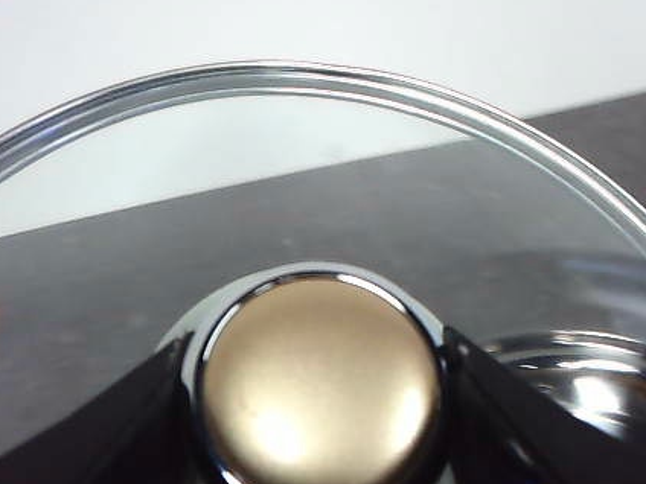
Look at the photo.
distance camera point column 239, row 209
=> Roughly 31.1 in.
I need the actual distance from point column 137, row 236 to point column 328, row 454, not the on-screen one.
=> Roughly 28.3 in.
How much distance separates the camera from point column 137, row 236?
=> Roughly 30.9 in.
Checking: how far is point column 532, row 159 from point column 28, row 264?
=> Roughly 26.4 in.
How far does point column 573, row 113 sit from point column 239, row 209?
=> Roughly 16.8 in.
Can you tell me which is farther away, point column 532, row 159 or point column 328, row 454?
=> Point column 532, row 159.
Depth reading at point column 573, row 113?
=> Roughly 33.5 in.
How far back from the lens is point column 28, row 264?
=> Roughly 30.4 in.
